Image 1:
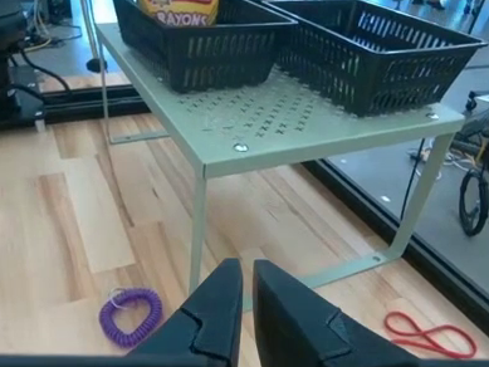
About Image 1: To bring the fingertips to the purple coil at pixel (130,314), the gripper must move 8 centimetres left, 14 centimetres down and 18 centimetres forward.
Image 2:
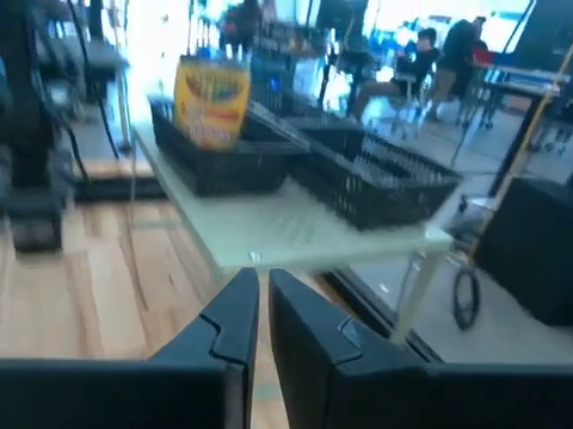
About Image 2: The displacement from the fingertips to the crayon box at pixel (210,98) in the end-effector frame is 3 centimetres left, 3 centimetres up and 31 centimetres forward.
